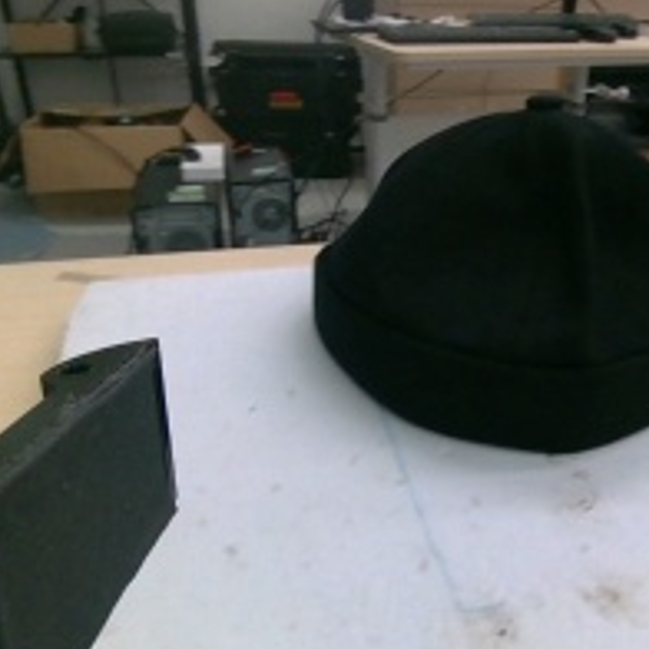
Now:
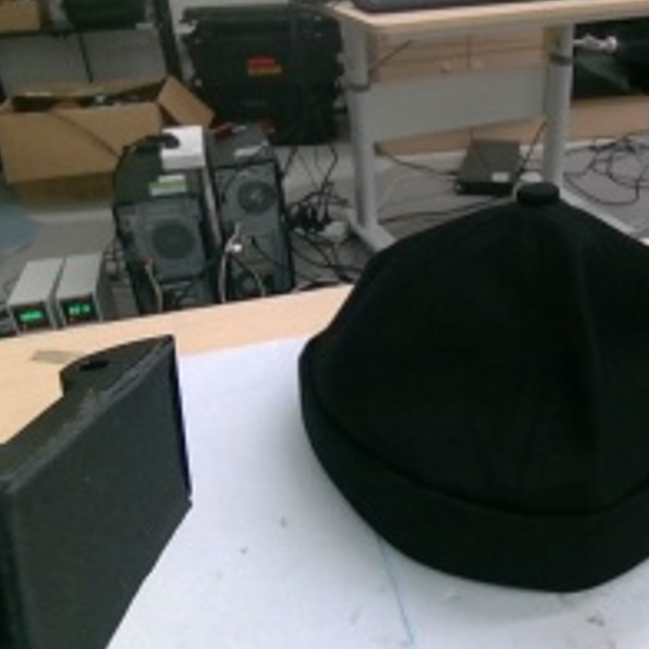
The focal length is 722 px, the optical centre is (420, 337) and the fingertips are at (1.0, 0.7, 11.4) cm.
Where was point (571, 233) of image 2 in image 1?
[572, 130]
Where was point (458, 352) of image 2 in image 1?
[464, 232]
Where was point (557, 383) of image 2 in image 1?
[554, 258]
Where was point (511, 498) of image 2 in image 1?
[507, 353]
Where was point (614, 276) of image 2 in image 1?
[610, 173]
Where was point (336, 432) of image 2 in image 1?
[346, 305]
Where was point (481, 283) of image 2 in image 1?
[489, 172]
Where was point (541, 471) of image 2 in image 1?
[538, 329]
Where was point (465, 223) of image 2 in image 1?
[477, 124]
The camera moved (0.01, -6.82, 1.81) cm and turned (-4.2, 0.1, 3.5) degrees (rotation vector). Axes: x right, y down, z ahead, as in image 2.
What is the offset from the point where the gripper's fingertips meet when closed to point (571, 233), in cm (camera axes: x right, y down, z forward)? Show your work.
Same point in image 1: (572, 130)
Lens distortion: small
With the camera's turn undone = (572, 130) rotated by (4.2, -0.1, -3.5) degrees = (560, 62)
Disparity in y = 62 - 233 = -171 px
Pixels from centre = 62 - 337 = -275 px
Depth = (focal length * move down - pixels from centre * move ahead) / disparity = (722 * (-6.82) - (-275) * 1.81) / (-171) = (-4924.04 - (-497.75)) / (-171) = -4426.29 / (-171) = 25.9 cm
Right of the camera = (x - centre x) * depth / focal length = (571 - 420) * 25.9 / 722 = 5.4 cm
Down from the camera = (y - centre y) * depth / focal length = (233 - 337) * 25.9 / 722 = -3.7 cm
Offset = (right, down, depth) - fingertips = (5.4, -3.7, 25.9) - (1.0, 0.7, 11.4) = (4.4, -4.4, 14.5) cm
Is that point where the fingertips would close? no
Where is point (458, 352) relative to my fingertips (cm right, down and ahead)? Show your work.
Same point in image 1: (464, 232)
Lens distortion: small
With the camera's turn undone = (464, 232) rotated by (4.2, -0.1, -3.5) degrees = (455, 175)
Disparity in y = 175 - 352 = -177 px
Pixels from centre = 175 - 337 = -162 px
Depth = (focal length * move down - pixels from centre * move ahead) / disparity = (722 * (-6.82) - (-162) * 1.81) / (-177) = (-4924.04 - (-293.22)) / (-177) = -4630.82 / (-177) = 26.2 cm
Right of the camera = (x - centre x) * depth / focal length = (458 - 420) * 26.2 / 722 = 1.4 cm
Down from the camera = (y - centre y) * depth / focal length = (352 - 337) * 26.2 / 722 = 0.5 cm
Offset = (right, down, depth) - fingertips = (1.4, 0.5, 26.2) - (1.0, 0.7, 11.4) = (0.4, -0.2, 14.8) cm
Is that point where the fingertips would close? no
